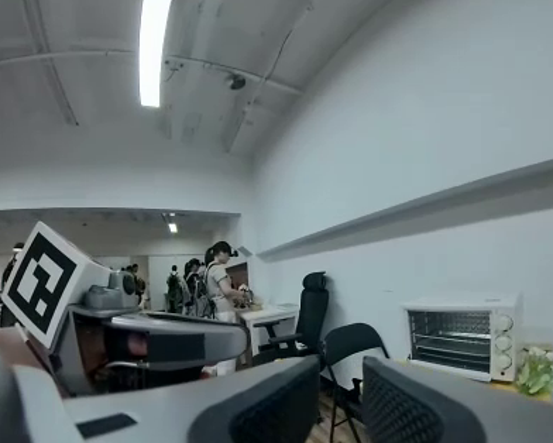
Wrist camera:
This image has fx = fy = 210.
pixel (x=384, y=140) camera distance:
1.18 meters
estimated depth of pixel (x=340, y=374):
1.55 meters
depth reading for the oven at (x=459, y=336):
0.61 meters
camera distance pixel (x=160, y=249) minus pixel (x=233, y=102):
2.54 meters
